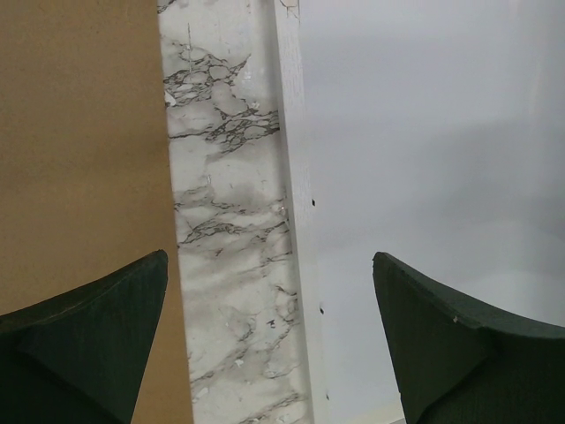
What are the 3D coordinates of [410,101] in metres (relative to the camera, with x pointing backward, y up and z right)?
(-0.266, 0.089, 0.096)

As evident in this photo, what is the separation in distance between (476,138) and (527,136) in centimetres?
6.0

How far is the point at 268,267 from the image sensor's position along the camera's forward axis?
0.917ft

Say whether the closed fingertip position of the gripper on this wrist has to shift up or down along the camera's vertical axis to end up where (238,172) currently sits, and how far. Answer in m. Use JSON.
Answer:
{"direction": "up", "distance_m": 0.050}

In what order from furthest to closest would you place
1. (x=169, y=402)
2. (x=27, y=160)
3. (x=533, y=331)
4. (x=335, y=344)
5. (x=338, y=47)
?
(x=335, y=344) > (x=169, y=402) > (x=338, y=47) > (x=27, y=160) > (x=533, y=331)

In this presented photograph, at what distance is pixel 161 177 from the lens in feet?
0.751

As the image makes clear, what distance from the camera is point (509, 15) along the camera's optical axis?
0.267 m

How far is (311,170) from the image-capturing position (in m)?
0.260

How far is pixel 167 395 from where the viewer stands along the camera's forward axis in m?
0.292

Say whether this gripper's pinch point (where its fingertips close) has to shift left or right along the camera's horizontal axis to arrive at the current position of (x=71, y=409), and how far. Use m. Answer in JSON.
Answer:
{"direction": "left", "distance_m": 0.045}

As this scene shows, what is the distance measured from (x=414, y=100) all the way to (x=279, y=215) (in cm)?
13.8

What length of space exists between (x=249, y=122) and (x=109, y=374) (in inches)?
6.94

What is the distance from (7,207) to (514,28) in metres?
0.384

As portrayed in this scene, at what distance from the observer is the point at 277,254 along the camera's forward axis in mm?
278

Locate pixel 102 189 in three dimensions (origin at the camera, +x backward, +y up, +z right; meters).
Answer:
(-0.220, 0.017, -0.117)

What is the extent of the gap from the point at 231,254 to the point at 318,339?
125 millimetres

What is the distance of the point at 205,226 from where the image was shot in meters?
0.251

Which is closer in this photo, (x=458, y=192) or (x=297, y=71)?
(x=297, y=71)

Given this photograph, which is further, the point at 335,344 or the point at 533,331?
the point at 335,344

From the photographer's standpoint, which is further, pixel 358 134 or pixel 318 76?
pixel 358 134

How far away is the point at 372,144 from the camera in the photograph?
0.883ft

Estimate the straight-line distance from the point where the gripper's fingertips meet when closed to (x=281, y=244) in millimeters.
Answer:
127

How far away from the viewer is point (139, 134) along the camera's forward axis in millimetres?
216

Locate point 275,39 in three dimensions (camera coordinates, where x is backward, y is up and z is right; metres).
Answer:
(-0.222, 0.114, -0.006)

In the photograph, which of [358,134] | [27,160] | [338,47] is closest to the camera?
[27,160]

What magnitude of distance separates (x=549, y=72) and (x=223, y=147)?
11.39 inches

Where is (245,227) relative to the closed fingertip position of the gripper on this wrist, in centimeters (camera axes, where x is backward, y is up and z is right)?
(-11.2, 1.0, -2.3)
